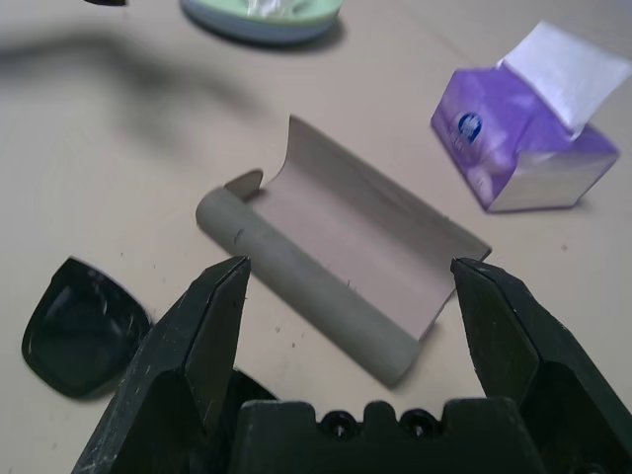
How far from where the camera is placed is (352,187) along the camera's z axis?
0.27 metres

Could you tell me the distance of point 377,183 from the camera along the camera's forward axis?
0.25 metres

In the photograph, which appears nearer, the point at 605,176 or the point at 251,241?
the point at 251,241

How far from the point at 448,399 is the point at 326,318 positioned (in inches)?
3.19

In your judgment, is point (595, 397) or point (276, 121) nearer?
point (595, 397)

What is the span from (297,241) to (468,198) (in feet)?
0.52

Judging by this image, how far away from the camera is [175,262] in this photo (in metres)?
0.23

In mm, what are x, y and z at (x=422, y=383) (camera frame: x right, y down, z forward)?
(62, 82, 216)

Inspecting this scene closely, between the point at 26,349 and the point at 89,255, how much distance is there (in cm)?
5.9

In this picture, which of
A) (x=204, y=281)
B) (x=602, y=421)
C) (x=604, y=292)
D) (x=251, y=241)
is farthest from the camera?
(x=604, y=292)

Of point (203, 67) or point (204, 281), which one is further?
point (203, 67)

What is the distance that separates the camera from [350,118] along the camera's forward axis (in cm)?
36.4

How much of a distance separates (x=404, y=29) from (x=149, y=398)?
1.880 ft

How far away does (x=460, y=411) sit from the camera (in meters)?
0.06

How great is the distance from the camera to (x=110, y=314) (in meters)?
0.19

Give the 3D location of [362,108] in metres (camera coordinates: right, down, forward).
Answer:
(0.052, -0.125, 0.381)

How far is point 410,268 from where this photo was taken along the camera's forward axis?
26.6 cm

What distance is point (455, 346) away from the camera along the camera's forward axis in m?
0.24

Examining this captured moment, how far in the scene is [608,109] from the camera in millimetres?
494

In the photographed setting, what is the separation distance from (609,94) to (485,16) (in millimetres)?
448

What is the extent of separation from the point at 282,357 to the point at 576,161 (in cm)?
26.6

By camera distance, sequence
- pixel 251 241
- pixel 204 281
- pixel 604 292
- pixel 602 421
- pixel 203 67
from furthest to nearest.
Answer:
pixel 203 67 → pixel 604 292 → pixel 251 241 → pixel 204 281 → pixel 602 421

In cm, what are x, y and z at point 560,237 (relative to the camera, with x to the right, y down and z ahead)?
(20.6, 0.1, 31.9)
